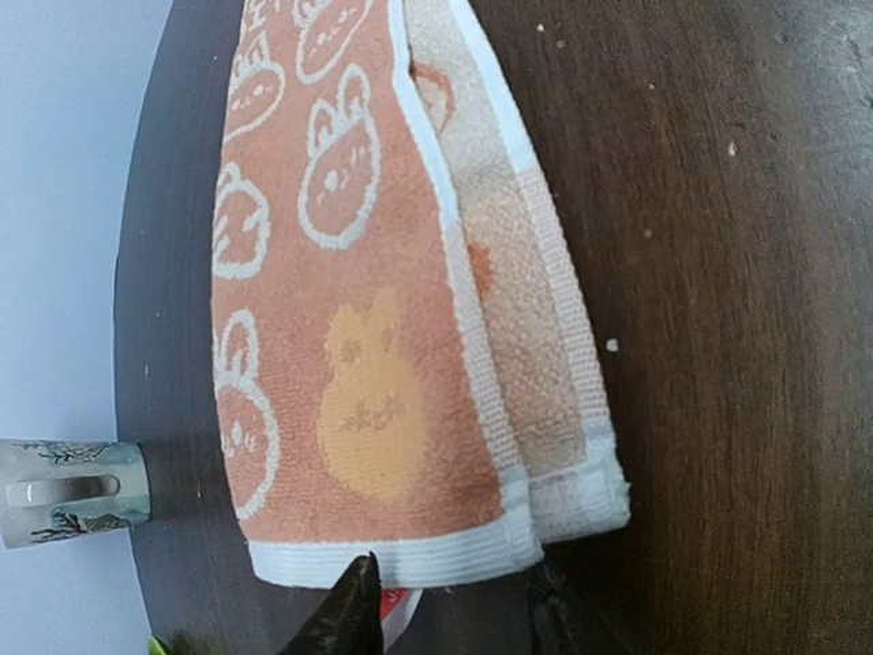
how far in front of the tool tip is the mug, along the approach
(Unit: cm) Answer: 12.0
With a tolerance of 1.3 centimetres, is the gripper pointed at the towel at 411,399? Answer: no
Would lining up on the mug mean heading right? Answer: no
I need the approach-axis distance from the fingertips to the towel at 411,399. (Unit: cm) Answer: 3.4
